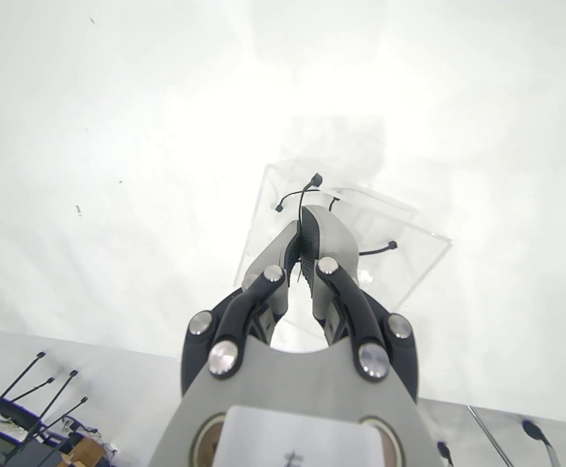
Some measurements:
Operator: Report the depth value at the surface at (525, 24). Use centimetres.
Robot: Approx. 8.8 centimeters
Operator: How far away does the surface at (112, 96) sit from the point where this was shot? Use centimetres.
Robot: Approx. 15.0 centimeters
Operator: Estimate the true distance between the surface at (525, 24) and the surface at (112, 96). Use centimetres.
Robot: Approx. 25.3 centimeters
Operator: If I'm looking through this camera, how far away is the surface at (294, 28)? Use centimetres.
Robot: Approx. 10.9 centimeters
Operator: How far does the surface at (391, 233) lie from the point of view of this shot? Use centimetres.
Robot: Approx. 13.9 centimeters
